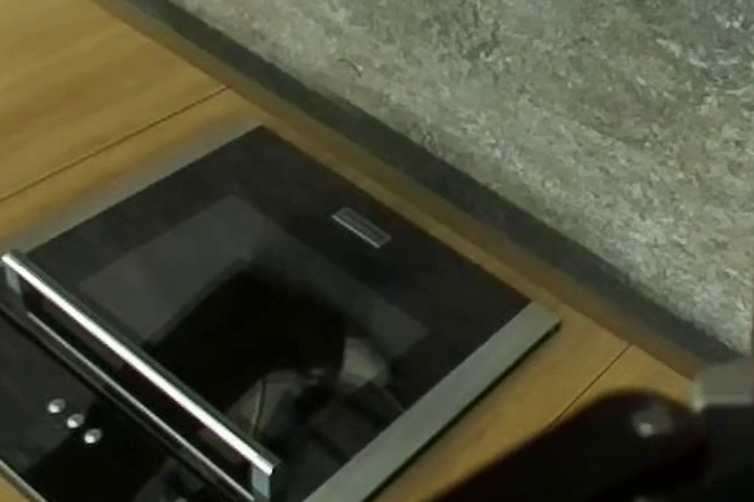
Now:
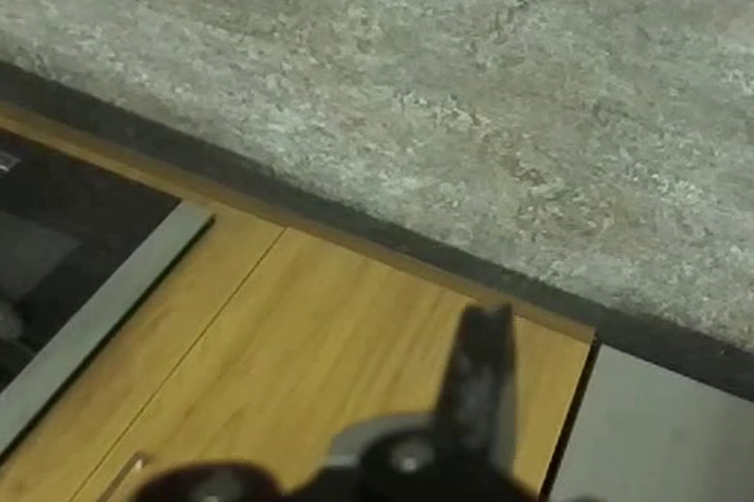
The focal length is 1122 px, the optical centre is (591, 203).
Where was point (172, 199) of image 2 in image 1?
[521, 298]
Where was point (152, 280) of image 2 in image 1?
[484, 383]
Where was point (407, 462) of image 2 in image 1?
on the gripper
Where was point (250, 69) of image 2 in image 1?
[617, 174]
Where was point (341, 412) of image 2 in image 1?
out of view
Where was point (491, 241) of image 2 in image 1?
out of view
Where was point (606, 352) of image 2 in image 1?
out of view
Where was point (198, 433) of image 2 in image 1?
out of view
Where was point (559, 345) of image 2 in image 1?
out of view
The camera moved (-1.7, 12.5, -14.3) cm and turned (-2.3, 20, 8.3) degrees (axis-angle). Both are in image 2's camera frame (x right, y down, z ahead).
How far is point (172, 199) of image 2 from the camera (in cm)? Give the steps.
Same point in image 1: (521, 298)
Lens distortion: small
Corrected for the turn = (521, 298) rotated by (2.3, -20, -8.3) degrees = (117, 299)
Parallax in y = 299 − 199 = 100 px
Pixels from centre = 299 − 203 = 96 px
Depth = (focal length × move down − pixels from centre × move ahead) ÷ parallax = (1122 × 12.5 − 96 × (-14.3)) ÷ 100 = (14025 − (-1372.8)) ÷ 100 = 15397.8 ÷ 100 = 154.0 cm
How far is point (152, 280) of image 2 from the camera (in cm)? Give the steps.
Same point in image 1: (484, 383)
Lens distortion: small
Corrected for the turn = (484, 383) rotated by (2.3, -20, -8.3) degrees = (89, 397)
Parallax in y = 397 − 280 = 117 px
Pixels from centre = 397 − 203 = 194 px
Depth = (focal length × move down − pixels from centre × move ahead) ÷ parallax = (1122 × 12.5 − 194 × (-14.3)) ÷ 117 = (14025 − (-2774.2)) ÷ 117 = 16799.2 ÷ 117 = 143.6 cm
